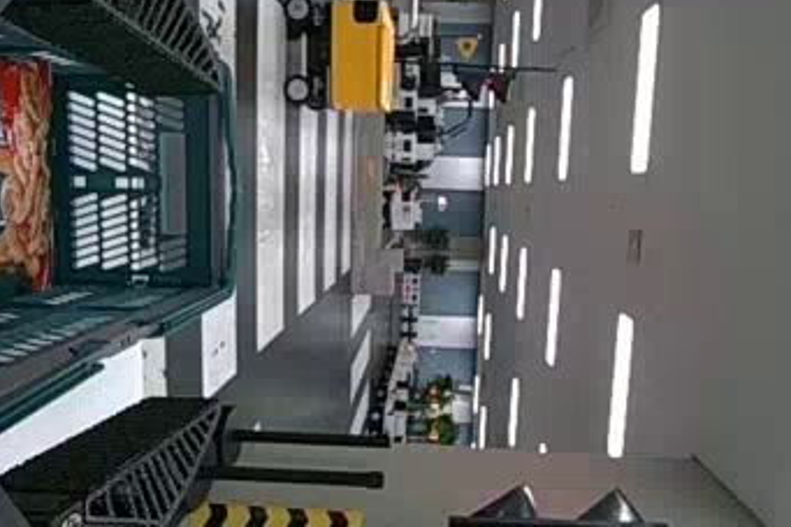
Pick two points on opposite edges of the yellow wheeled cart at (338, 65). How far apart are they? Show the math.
Real size: about 69.2 cm
Edges: (338, 1), (338, 107)
Apparent size = 107 - 1 = 106 px
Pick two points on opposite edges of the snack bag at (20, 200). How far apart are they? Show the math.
Real size: about 15.1 cm
Edges: (20, 61), (20, 275)
Apparent size = 275 - 61 = 214 px
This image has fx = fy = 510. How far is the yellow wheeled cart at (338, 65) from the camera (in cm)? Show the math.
Depth = focal length * real size / apparent size = 510 * 69.2 / 106 = 332.9 cm
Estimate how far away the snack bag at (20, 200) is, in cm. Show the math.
Depth = focal length * real size / apparent size = 510 * 15.1 / 214 = 36.0 cm
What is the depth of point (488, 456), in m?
2.961
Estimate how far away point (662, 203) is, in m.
3.561
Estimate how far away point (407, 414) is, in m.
9.629
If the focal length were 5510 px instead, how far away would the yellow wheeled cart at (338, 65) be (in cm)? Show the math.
Depth = focal length * real size / apparent size = 5510 * 69.2 / 106 = 3597.1 cm
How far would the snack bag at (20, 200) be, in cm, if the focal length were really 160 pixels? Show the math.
Depth = focal length * real size / apparent size = 160 * 15.1 / 214 = 11.3 cm
